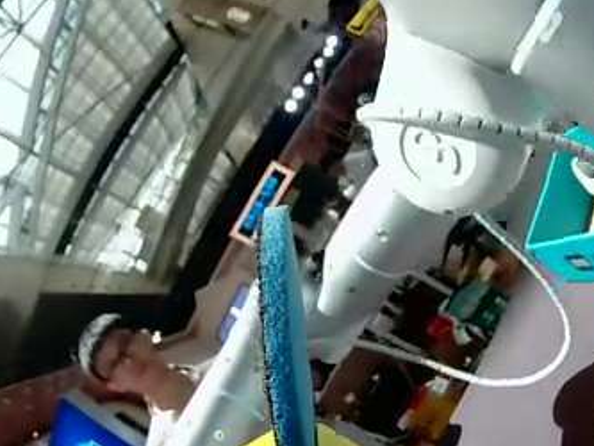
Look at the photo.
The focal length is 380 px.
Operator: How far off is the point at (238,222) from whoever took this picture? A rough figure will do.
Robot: 7.2 m
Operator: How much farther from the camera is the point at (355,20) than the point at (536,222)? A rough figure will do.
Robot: 4.8 m
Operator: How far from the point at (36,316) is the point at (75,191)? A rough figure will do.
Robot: 1.9 m
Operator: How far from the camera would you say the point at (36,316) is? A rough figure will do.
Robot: 4.3 m
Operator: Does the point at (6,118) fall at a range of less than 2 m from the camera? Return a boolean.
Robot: False
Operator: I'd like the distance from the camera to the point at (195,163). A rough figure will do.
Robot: 6.6 m
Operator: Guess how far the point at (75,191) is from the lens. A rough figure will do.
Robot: 4.8 m
